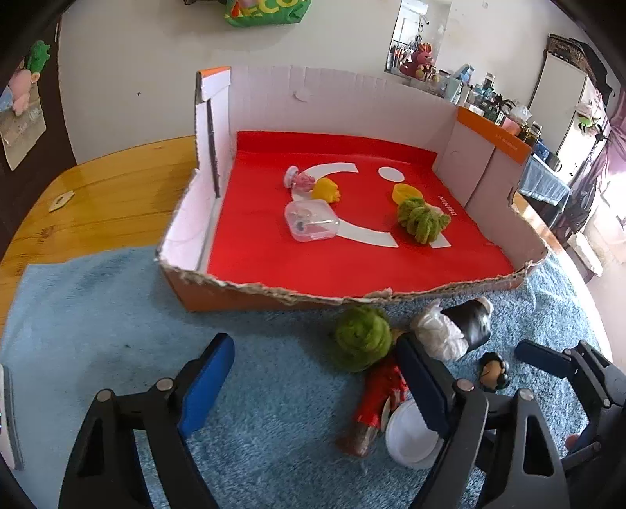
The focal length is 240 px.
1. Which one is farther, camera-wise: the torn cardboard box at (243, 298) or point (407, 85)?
Point (407, 85).
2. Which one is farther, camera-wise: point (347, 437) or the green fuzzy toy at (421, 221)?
The green fuzzy toy at (421, 221).
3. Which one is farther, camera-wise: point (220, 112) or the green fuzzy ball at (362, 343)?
Point (220, 112).
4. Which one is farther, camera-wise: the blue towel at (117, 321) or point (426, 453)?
The blue towel at (117, 321).
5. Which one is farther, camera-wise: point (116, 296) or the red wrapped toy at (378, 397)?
Point (116, 296).
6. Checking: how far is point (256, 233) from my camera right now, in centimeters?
17 centimeters.
